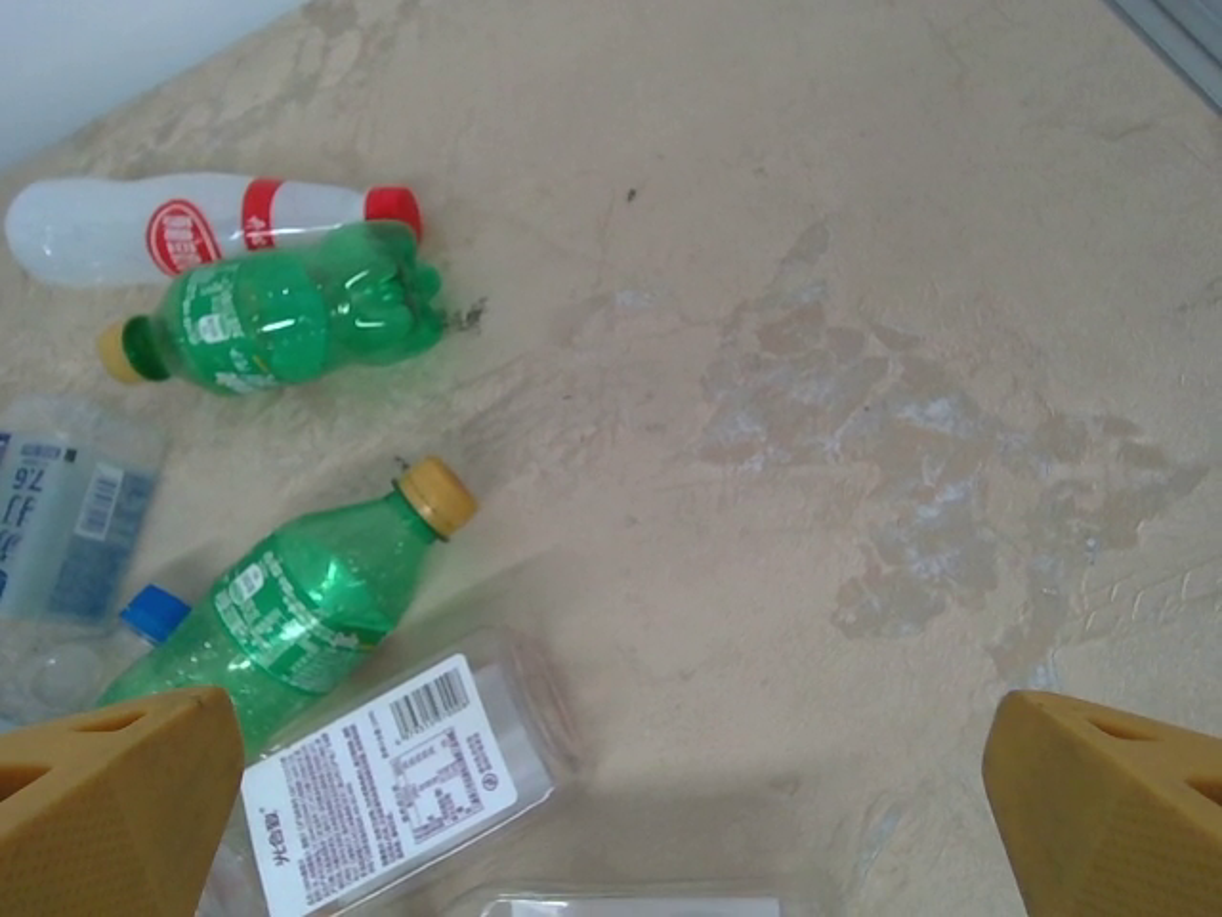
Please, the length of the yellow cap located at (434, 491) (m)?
0.029 m.
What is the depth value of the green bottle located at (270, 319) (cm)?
31.2 cm.
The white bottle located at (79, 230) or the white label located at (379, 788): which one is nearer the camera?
The white label.
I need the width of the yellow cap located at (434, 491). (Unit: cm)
1.9 cm.
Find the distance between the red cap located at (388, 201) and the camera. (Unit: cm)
35.2 cm.
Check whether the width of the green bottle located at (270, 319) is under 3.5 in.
Yes.
